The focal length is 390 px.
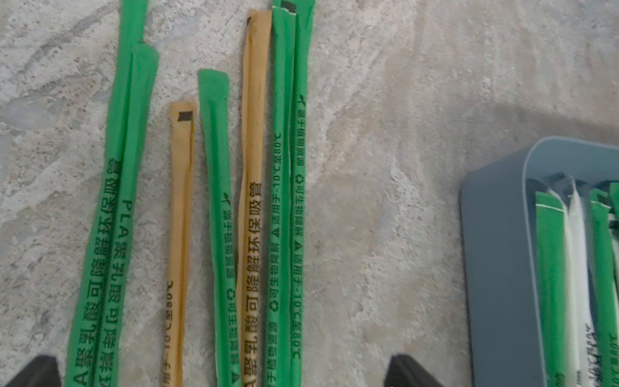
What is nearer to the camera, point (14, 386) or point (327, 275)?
point (14, 386)

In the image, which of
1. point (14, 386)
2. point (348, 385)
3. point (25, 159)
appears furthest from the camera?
point (348, 385)

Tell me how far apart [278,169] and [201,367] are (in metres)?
0.093

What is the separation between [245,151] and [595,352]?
0.213 m

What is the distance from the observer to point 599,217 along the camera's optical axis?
28.5cm

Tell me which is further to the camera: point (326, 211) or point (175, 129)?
point (326, 211)

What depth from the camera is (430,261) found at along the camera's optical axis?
0.250 meters

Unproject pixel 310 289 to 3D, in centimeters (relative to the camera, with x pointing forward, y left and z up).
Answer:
(21.3, 0.2, -4.5)

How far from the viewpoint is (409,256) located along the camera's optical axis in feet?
0.801

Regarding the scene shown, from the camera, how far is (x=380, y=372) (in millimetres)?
222

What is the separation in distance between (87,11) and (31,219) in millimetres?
105

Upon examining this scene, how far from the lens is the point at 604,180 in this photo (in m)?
0.289

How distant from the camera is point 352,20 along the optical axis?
26.8cm

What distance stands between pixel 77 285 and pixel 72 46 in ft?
0.360

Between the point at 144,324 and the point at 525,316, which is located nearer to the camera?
the point at 144,324

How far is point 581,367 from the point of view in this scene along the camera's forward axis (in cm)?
24.9

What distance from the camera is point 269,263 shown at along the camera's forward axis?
193 mm

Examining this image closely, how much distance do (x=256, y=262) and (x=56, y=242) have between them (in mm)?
91

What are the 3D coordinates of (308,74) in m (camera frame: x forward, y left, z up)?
(0.241, 0.002, 0.068)

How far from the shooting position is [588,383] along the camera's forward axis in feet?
0.814

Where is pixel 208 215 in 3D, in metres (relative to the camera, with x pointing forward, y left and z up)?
(0.195, 0.051, -0.010)

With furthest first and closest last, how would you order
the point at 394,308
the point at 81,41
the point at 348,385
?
the point at 394,308 > the point at 348,385 > the point at 81,41

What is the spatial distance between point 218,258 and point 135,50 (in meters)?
0.107
